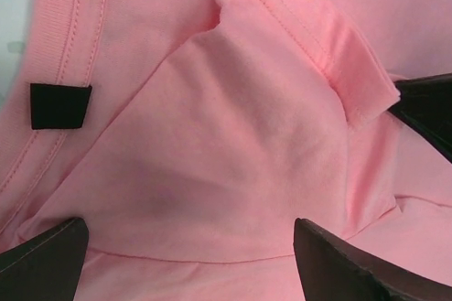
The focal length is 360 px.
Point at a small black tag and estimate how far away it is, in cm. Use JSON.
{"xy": [59, 106], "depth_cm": 12.6}
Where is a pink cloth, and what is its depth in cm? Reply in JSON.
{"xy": [237, 62], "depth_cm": 14.2}
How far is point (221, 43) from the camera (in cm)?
14.0
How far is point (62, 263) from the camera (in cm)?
12.3
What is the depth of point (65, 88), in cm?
12.5
